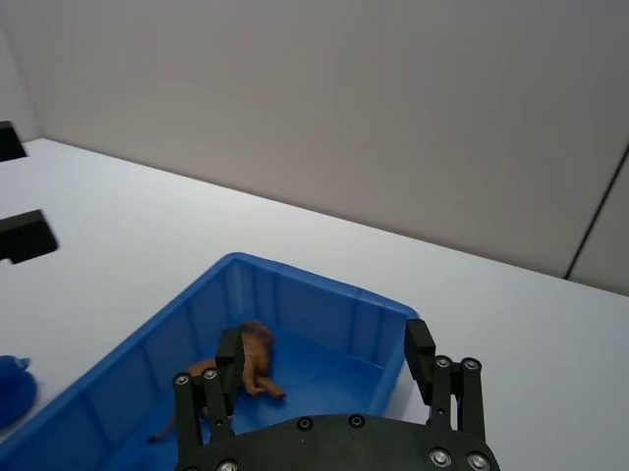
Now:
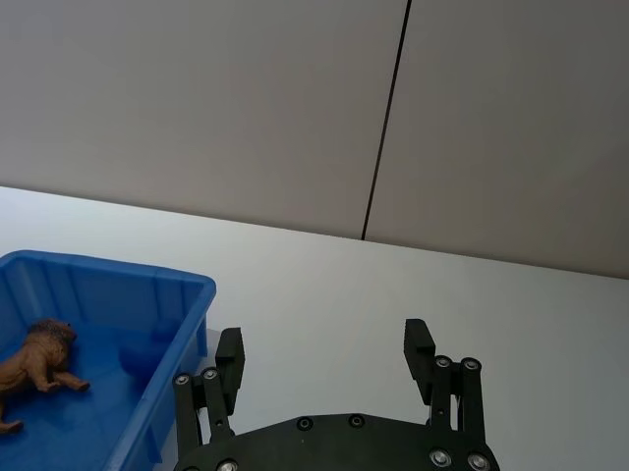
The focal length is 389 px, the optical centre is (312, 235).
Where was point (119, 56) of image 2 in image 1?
[327, 69]
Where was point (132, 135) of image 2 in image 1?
[325, 145]
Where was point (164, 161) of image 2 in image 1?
[352, 172]
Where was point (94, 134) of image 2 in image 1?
[291, 143]
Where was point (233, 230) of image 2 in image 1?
[414, 249]
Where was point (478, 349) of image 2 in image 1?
out of view
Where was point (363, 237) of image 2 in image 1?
[567, 277]
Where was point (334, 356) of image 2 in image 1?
[542, 424]
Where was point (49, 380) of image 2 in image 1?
[255, 384]
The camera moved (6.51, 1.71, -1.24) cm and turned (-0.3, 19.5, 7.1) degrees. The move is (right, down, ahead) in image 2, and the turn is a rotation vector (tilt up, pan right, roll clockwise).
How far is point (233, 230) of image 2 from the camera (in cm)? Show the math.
In image 1: (414, 249)
Lens distortion: small
Without the rotation = (414, 249) rotated by (0.3, -19.5, -7.1) degrees = (280, 242)
Shift in x = 280 - 233 = 47 px
Pixels from centre = 280 - 312 = -32 px
Depth = (focal length * move right - pixels from centre * move ahead) / shift = (389 * 6.51 - (-32) * (-1.24)) / 47 = (2532.39 - 39.68) / 47 = 2492.71 / 47 = 53.0 cm
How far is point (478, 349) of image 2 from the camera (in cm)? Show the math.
In image 1: out of view, so can't triangulate
Estimated depth ≈ 38.3 cm
